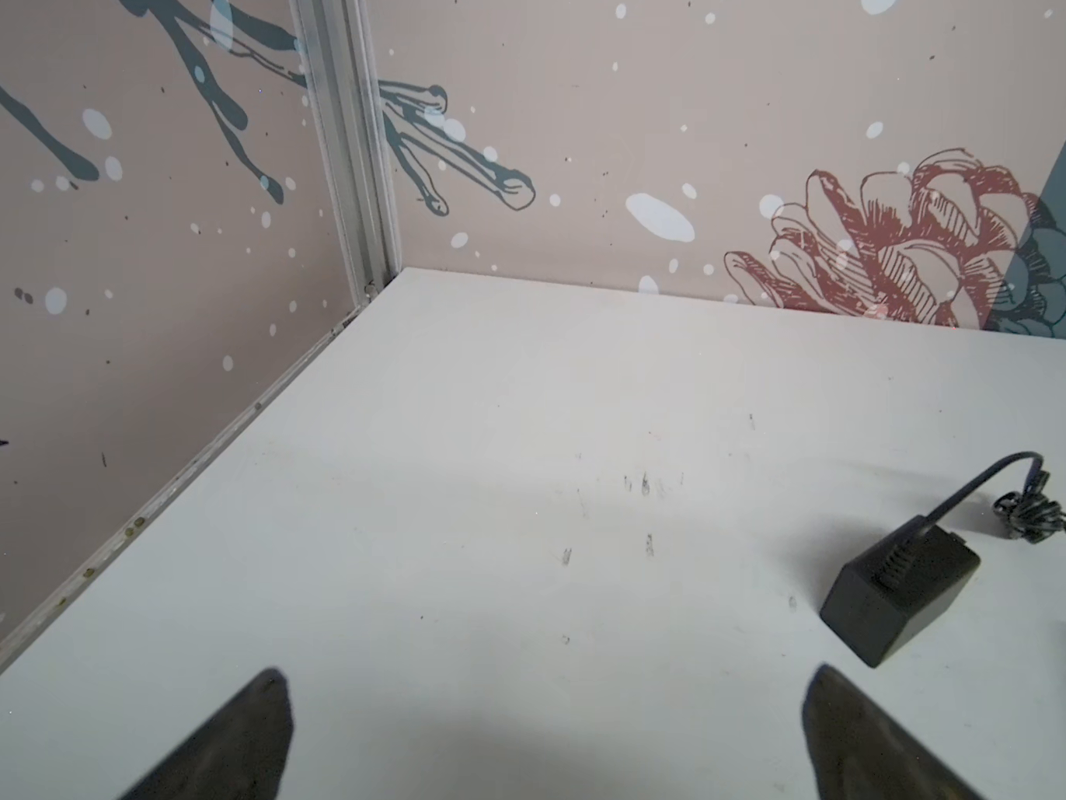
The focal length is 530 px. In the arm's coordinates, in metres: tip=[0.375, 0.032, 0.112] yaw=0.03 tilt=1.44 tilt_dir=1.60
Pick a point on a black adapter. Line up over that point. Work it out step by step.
Black adapter: at (897, 588)
Going straight down, the gripper lands: below the image
Error right in the image ≈ 0.134 m
Error up in the image ≈ 0.072 m
Image right, in the arm's axes = (cos(yaw), sin(yaw)) = (cos(0.03), sin(0.03)) = (1.000, 0.030)
Image up, in the arm's axes = (-sin(yaw), cos(yaw)) = (-0.030, 1.000)
Move = error right × image right + error up × image up = 0.134 × (1.000, 0.030) + 0.072 × (-0.030, 1.000) = (0.132, 0.076) m
Target = tip + move = (0.375, 0.032) + (0.132, 0.076) = (0.507, 0.108) m
Distance to move = √(0.132² + 0.076²) = 0.152 m
Already lined up (within 0.02 m)? 0.152 ≥ 0.02, so no
